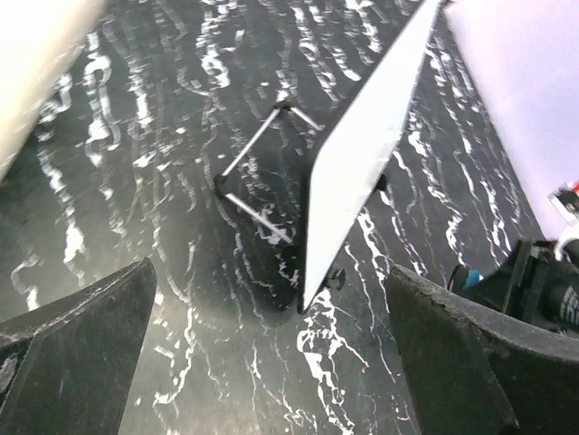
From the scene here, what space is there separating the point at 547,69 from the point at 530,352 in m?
0.80

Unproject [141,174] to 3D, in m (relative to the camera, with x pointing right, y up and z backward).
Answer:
(-0.138, 0.040, -0.360)

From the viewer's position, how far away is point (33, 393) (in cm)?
7.2

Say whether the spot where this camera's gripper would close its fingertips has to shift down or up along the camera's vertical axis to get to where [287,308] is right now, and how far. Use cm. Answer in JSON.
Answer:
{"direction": "down", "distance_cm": 7.1}

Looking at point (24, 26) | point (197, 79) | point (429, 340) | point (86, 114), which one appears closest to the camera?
point (429, 340)

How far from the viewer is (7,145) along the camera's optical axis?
7.63 inches

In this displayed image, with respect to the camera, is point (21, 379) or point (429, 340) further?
point (429, 340)

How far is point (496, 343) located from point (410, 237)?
0.45m

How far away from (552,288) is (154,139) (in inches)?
15.83

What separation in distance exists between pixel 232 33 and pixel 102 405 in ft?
1.53

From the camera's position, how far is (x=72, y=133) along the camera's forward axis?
34.0cm

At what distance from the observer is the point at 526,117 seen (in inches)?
28.67

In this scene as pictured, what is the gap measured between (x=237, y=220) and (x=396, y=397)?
25.4cm

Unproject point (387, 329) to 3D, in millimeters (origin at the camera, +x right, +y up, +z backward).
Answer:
(111, -127, -446)

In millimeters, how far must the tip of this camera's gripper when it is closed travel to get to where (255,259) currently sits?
244

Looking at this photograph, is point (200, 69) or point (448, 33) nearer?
point (200, 69)

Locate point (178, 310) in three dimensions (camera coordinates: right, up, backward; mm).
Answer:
(-97, -81, -336)

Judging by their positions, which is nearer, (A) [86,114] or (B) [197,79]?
(A) [86,114]

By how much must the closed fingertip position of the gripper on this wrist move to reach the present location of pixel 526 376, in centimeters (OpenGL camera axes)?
(4.8, -0.6, 8.3)

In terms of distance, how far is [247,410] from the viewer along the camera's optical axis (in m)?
0.34

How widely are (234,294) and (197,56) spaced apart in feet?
0.88

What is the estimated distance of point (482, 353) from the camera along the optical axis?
80 mm

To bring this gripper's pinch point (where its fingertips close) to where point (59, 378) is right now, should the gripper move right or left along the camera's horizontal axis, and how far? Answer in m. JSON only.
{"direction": "left", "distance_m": 0.042}

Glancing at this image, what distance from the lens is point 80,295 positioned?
10.3cm

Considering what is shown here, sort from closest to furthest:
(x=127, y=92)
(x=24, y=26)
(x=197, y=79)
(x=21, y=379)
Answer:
(x=21, y=379) < (x=24, y=26) < (x=127, y=92) < (x=197, y=79)

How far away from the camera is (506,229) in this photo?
0.63 metres

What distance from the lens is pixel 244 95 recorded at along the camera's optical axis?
0.45 meters
